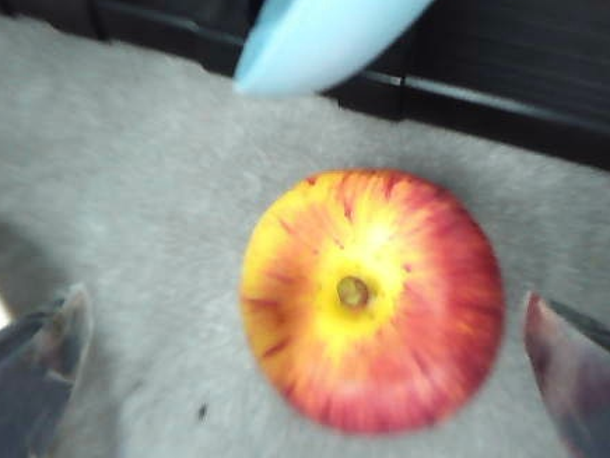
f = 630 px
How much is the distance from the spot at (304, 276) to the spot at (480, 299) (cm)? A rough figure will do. Around 4 cm
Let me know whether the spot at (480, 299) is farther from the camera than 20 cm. No
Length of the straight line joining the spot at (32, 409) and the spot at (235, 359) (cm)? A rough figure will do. Around 11 cm
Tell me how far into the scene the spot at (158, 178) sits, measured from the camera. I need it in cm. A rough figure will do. Around 24 cm
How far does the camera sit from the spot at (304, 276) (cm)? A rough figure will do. Around 15 cm
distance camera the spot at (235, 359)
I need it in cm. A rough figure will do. Around 21 cm
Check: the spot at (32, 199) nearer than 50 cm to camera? Yes
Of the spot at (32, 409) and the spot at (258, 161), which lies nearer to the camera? The spot at (32, 409)
